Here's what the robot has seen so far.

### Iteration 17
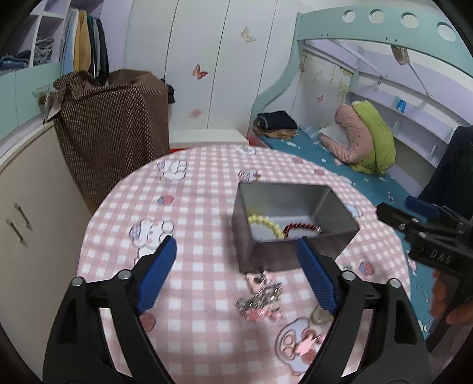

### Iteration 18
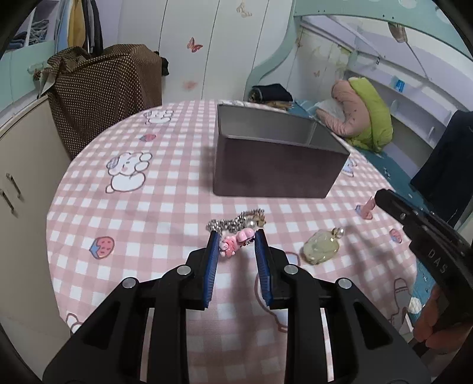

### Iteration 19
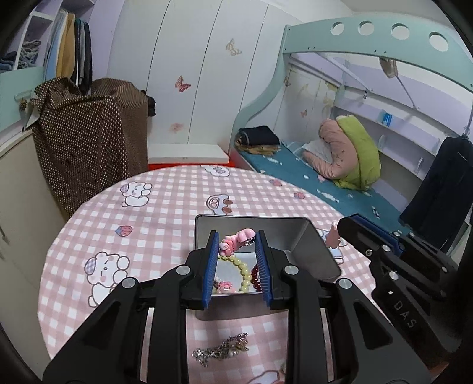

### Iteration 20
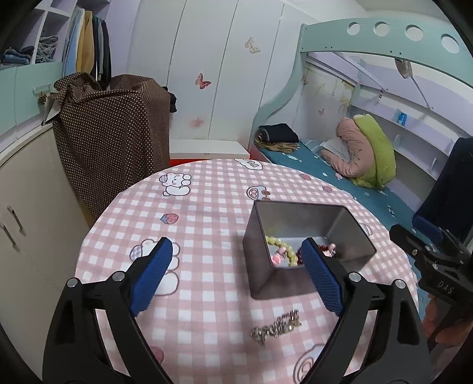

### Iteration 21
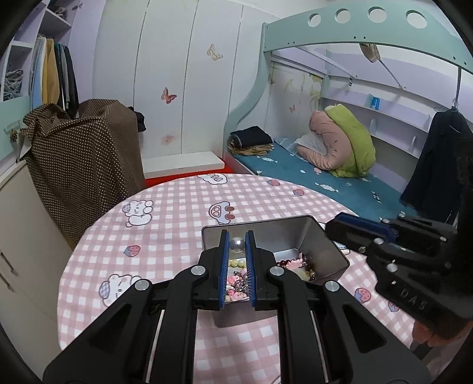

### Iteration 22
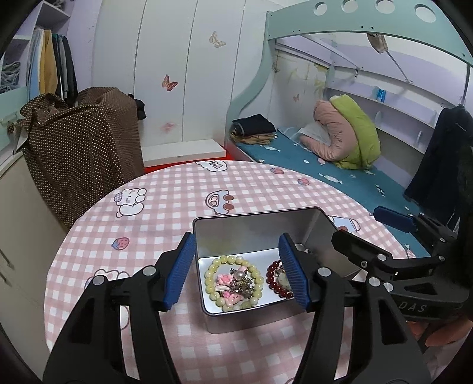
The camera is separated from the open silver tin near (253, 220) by 7.2 inches.
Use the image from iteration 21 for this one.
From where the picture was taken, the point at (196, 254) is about 9.4 inches away.
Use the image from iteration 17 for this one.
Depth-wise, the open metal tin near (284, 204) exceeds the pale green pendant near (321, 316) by 4.6 inches.
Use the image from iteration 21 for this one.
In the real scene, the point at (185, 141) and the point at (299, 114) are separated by 48.2 inches, point to point.
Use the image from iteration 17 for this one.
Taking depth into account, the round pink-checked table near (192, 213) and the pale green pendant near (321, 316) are 8.8 inches apart.
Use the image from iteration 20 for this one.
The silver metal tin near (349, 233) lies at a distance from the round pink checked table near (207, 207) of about 8.7 inches.
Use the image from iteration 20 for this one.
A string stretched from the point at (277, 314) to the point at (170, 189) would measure 10.3 inches.
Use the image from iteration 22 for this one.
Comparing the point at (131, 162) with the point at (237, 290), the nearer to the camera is the point at (237, 290).
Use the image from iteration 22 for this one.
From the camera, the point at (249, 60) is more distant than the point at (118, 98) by 22.8 inches.
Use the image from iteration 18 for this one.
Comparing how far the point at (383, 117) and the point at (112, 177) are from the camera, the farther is the point at (383, 117).
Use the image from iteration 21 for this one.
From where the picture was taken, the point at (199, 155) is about 57.5 inches away.
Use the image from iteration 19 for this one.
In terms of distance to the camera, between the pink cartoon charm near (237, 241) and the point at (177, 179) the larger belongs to the point at (177, 179).
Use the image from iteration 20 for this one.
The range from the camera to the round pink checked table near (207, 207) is 11.4 inches.
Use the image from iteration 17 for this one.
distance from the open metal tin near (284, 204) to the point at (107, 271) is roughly 10.2 inches
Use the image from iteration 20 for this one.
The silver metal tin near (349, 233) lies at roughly 8.4 inches from the camera.
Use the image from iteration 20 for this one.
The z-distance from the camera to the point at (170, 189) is 12.2 inches.
